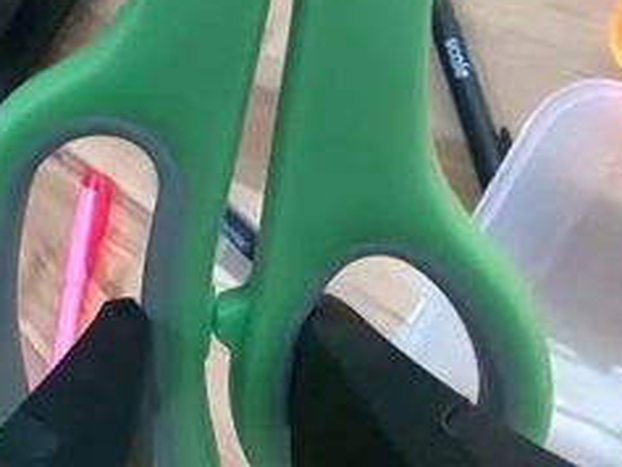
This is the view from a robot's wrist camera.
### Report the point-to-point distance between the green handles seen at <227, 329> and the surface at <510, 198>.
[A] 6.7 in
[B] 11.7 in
A

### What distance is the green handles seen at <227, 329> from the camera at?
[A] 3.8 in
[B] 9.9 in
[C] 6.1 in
A

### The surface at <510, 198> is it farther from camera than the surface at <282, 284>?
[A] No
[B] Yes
B

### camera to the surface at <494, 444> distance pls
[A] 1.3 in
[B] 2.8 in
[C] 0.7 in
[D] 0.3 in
B

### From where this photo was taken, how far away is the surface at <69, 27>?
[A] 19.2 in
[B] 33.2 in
A

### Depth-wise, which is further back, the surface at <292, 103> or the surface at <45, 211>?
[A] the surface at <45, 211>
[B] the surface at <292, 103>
A

